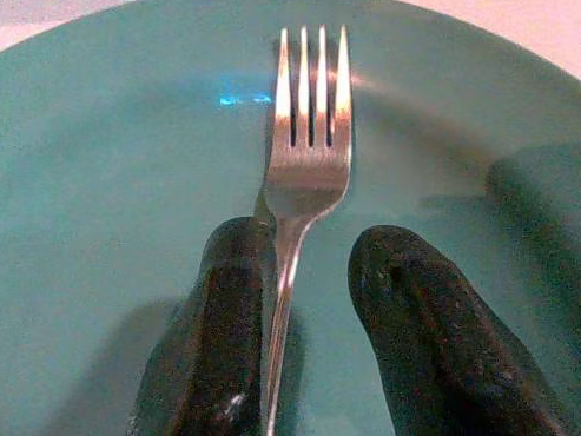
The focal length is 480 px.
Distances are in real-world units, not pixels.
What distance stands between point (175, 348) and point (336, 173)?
72 mm

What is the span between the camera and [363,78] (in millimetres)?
131

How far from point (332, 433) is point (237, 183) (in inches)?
2.57

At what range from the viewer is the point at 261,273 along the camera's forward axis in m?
0.079

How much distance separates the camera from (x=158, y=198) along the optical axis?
12.7cm

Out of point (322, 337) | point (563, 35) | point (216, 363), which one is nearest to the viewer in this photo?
point (216, 363)

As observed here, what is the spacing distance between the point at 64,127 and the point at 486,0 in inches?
5.82

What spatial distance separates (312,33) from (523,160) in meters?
0.065

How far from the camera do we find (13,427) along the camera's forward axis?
0.347 ft

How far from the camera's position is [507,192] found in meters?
0.119

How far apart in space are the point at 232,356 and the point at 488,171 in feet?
0.287

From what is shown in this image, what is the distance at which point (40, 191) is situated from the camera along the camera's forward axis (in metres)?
0.128

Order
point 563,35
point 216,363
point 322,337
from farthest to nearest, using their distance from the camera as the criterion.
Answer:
point 563,35 → point 322,337 → point 216,363

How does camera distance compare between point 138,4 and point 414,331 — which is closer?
point 414,331

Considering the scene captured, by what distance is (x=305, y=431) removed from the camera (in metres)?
0.101

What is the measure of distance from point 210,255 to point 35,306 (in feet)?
0.205

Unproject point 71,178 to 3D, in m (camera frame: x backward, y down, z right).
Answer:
(-0.130, -0.011, -0.061)

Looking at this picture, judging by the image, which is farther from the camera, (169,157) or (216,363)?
(169,157)

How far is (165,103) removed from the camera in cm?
13.4

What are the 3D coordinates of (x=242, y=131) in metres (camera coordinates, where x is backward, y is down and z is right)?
(-0.135, -0.025, -0.014)

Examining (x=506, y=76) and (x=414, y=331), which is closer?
(x=414, y=331)

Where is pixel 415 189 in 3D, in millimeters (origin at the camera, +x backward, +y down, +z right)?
(-127, -8, 33)

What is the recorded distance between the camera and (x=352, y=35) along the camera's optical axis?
0.431 feet
